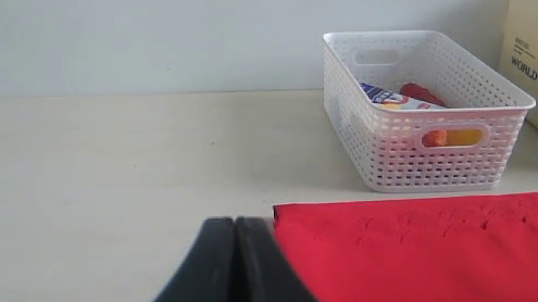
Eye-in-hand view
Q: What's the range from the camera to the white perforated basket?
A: 458 millimetres
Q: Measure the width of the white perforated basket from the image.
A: 202 millimetres
